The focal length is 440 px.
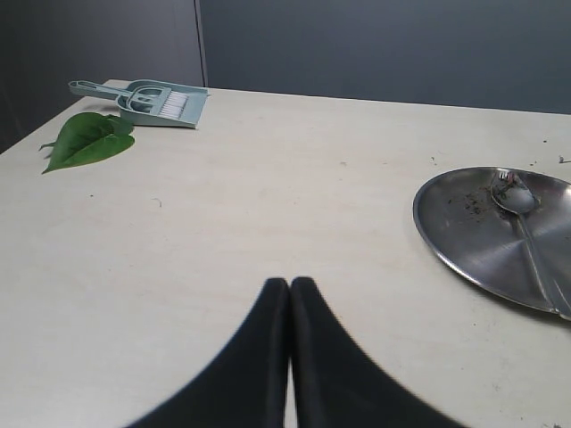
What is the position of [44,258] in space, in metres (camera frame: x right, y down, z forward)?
(-0.206, 0.055, 0.382)

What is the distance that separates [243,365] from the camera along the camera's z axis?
7.5 cm

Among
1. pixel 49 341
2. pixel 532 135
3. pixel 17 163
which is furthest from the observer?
pixel 532 135

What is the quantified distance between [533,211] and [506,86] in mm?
545

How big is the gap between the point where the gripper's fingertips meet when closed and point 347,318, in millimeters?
225

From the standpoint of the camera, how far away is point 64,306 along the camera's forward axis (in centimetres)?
33.8

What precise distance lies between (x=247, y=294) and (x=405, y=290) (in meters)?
0.13

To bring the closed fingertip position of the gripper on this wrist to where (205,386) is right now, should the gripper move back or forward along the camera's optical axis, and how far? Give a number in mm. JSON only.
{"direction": "back", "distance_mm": 51}

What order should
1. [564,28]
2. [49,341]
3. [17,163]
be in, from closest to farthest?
[49,341] < [17,163] < [564,28]

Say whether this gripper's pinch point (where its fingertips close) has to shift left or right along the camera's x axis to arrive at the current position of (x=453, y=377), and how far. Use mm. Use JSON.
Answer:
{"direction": "right", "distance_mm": 110}

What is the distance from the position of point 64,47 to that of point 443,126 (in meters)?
0.98

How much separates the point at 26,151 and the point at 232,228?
0.996 feet

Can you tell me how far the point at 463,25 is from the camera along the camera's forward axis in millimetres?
839

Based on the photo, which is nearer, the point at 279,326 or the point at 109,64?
the point at 279,326

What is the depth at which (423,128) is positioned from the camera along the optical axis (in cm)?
60.0

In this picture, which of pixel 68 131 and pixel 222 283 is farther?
pixel 68 131

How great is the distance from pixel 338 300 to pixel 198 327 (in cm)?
10.8

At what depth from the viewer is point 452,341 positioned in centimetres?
31.6

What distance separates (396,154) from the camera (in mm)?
541

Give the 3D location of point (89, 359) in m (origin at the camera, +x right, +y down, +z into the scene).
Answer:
(-0.131, 0.112, 0.300)

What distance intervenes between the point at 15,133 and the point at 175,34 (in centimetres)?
65.1

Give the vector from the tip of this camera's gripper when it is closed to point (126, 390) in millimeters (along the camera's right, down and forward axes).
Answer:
(-102, 93, 162)

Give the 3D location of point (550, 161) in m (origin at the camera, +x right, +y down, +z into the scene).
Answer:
(0.317, -0.039, 0.528)

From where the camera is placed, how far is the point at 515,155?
539 millimetres

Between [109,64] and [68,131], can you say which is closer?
[68,131]

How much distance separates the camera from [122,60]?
1.12 meters

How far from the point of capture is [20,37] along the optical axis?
1142 mm
